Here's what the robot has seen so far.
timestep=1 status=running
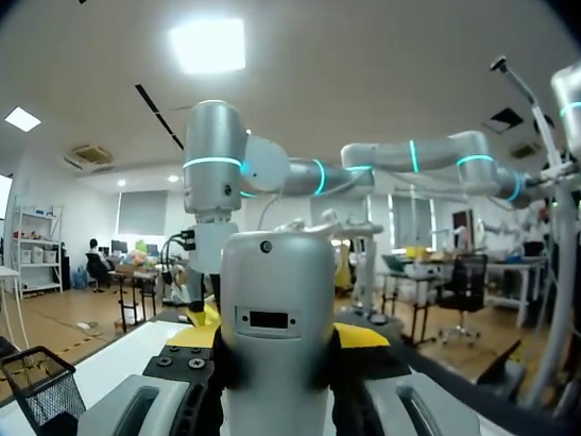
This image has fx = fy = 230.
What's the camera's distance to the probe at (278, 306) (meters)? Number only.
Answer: 0.07
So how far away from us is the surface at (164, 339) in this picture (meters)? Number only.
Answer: 0.41
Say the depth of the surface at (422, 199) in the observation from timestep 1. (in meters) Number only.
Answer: 4.55
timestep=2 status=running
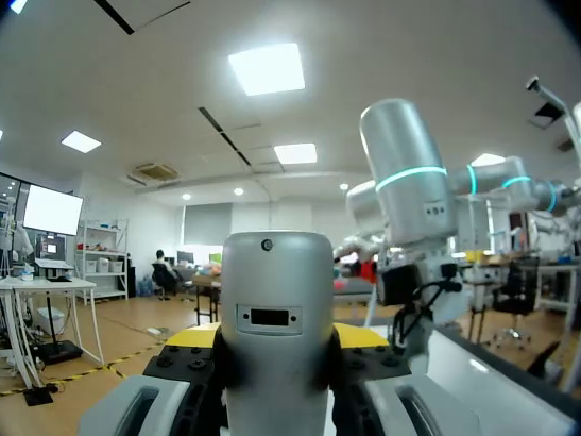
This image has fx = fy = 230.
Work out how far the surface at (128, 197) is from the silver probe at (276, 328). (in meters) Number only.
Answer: 5.60
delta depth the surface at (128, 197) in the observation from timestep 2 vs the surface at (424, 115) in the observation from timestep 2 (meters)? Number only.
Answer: 1.98
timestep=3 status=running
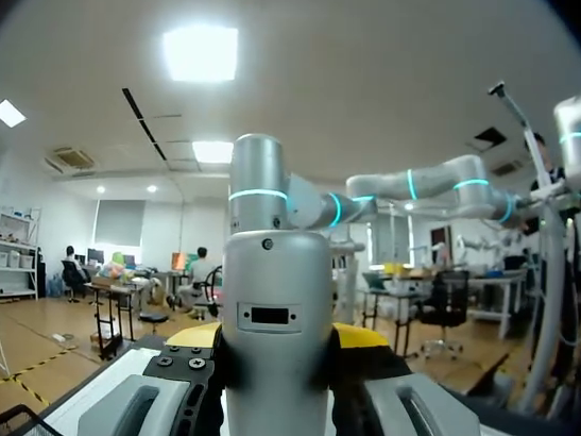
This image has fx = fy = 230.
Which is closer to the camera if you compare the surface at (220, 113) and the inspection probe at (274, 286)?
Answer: inspection probe at (274, 286)
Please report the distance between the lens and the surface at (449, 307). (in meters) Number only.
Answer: 1.80
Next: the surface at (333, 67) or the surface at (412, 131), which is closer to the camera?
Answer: surface at (333, 67)
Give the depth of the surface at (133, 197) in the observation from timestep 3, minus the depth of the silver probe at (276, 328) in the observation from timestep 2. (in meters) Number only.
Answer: 4.15
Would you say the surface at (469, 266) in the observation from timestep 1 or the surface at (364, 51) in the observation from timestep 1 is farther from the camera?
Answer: surface at (469, 266) in the observation from timestep 1
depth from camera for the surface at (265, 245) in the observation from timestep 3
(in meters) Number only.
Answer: 0.08
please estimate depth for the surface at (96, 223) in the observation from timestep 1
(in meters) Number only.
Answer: 3.86
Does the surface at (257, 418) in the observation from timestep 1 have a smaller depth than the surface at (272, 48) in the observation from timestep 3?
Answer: Yes.
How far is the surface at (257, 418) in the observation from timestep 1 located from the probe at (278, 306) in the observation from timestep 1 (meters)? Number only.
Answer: 0.05
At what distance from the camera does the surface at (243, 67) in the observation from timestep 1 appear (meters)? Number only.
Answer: 1.71
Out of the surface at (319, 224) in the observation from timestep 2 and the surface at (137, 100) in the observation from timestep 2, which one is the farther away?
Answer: surface at (319, 224) in the observation from timestep 2
